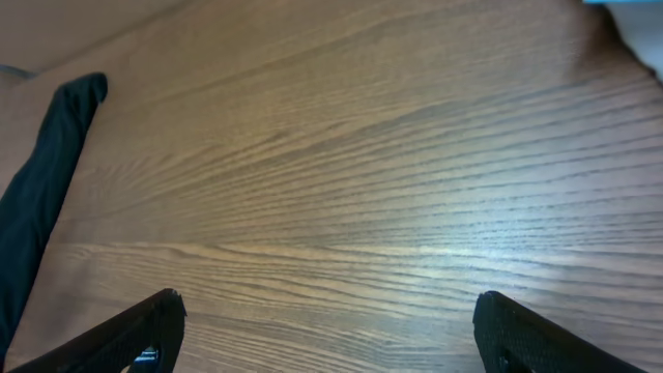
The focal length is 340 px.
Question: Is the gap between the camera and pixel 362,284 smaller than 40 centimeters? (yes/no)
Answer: Yes.

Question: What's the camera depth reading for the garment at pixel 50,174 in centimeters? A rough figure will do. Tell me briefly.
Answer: I'd estimate 56 centimeters.

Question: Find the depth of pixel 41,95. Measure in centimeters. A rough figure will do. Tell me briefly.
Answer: Close to 72 centimeters.

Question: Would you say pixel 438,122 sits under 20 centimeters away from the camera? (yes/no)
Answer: No.

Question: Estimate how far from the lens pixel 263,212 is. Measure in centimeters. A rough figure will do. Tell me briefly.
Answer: Estimated at 35 centimeters.

